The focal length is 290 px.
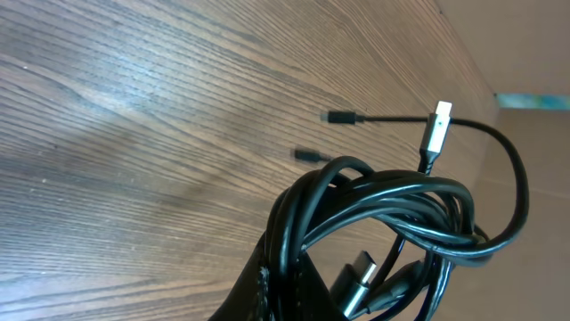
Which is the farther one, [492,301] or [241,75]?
[492,301]

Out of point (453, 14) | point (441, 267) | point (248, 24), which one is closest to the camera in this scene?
point (441, 267)

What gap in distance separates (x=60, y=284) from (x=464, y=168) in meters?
0.83

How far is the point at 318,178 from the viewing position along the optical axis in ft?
0.32

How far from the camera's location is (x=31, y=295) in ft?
0.80

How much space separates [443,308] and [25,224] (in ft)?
3.00

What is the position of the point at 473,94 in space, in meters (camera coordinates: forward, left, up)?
(0.697, -0.455, 0.161)

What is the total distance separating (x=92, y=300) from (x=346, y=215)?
0.950 feet

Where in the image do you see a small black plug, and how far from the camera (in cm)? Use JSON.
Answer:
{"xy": [343, 116], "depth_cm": 43.3}

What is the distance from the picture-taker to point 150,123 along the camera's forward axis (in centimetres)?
27.3

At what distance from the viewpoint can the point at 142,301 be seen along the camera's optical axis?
30.1 cm

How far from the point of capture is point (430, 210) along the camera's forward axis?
114 millimetres

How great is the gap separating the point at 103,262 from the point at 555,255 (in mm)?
884

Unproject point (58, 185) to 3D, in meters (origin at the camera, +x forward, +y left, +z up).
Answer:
(0.240, 0.191, -0.021)

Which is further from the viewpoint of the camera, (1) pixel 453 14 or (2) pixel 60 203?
(1) pixel 453 14

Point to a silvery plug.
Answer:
(440, 125)

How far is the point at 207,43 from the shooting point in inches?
11.51

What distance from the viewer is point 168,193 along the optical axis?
0.973ft

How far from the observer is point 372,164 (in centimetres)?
49.9
